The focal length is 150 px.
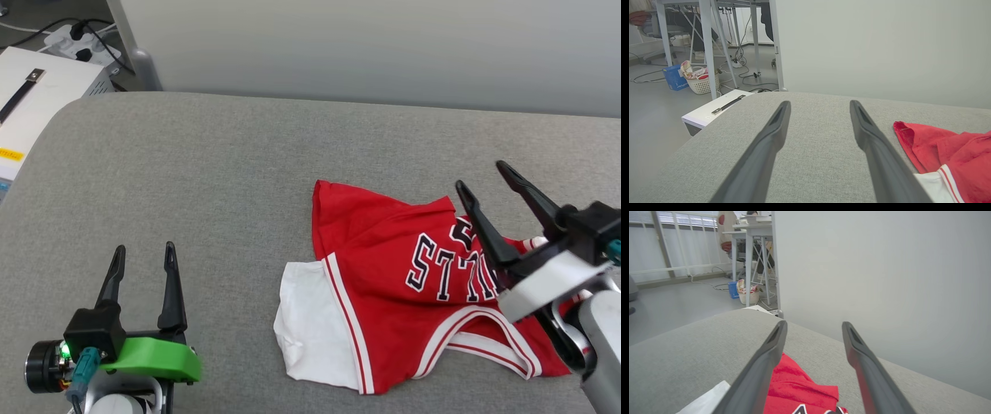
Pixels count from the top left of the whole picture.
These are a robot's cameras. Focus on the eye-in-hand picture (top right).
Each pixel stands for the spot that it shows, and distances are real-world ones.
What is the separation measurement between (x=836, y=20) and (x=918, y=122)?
455 millimetres

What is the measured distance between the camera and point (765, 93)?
0.508 m

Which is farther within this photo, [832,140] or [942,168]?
[832,140]

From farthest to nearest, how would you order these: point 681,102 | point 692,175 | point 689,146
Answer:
point 681,102 > point 689,146 > point 692,175

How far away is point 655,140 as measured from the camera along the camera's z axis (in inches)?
32.60

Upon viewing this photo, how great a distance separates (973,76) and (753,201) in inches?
32.09

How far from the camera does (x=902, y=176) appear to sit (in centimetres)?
5.6

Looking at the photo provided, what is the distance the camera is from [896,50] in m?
0.559

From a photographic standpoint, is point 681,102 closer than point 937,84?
No

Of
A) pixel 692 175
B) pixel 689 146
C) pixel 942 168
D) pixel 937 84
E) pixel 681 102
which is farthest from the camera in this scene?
pixel 681 102

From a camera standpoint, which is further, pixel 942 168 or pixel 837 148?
pixel 837 148

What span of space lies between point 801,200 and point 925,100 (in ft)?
2.202

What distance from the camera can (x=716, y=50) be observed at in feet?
7.448

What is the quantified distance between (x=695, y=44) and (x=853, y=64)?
7.640ft

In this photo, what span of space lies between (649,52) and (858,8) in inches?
119.15

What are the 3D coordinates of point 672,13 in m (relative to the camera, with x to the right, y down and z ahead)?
(-1.729, -1.107, 1.777)

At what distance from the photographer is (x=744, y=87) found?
4.552ft

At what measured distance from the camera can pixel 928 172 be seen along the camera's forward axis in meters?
0.224

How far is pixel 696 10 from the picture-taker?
5.941 feet

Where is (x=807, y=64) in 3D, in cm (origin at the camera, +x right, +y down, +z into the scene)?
(-1.1, -17.2, 68.8)

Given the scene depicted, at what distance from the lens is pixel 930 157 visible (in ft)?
0.789

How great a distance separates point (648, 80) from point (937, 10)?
246.1cm

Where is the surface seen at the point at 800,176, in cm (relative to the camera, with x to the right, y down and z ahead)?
(-1.4, 11.7, 23.5)
